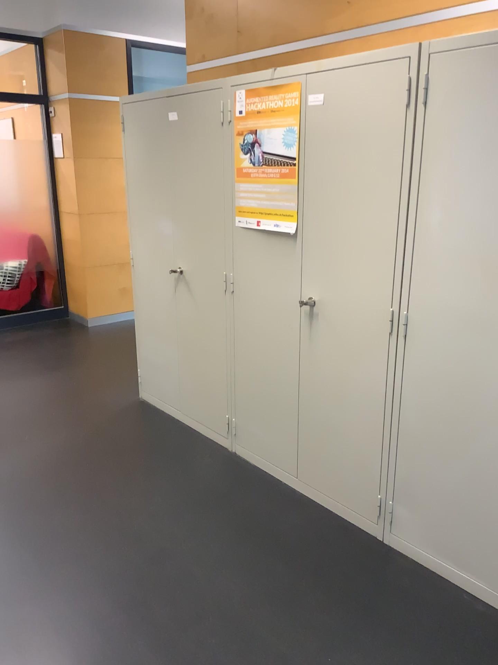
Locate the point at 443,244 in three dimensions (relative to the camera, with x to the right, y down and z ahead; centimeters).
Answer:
(66, -27, 186)

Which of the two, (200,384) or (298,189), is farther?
(200,384)

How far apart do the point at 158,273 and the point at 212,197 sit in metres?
0.74

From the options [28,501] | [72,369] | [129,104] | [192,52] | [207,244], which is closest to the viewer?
[28,501]

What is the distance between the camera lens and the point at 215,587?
6.76ft

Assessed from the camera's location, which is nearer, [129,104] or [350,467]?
[350,467]

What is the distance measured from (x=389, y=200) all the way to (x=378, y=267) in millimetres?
253

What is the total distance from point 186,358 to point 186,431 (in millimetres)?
431

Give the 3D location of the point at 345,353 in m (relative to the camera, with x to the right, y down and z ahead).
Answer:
(0.40, 0.12, 2.30)

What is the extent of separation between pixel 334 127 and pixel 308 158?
17cm

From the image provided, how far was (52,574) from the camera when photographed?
2133 mm

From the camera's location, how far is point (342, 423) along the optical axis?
2.38 meters

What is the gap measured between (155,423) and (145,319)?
0.67 metres

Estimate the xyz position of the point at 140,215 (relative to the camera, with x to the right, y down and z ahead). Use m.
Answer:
(-0.65, -0.66, 3.35)

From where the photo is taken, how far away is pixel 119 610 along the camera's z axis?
196 cm

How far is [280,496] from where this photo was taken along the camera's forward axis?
8.68 ft

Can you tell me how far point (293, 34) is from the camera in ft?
9.27

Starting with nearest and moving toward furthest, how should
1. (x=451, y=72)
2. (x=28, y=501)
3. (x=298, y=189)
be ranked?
(x=451, y=72), (x=298, y=189), (x=28, y=501)

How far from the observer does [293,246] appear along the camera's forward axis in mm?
2408

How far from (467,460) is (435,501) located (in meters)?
0.24

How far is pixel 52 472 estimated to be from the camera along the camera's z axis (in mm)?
2840

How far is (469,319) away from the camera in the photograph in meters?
1.83
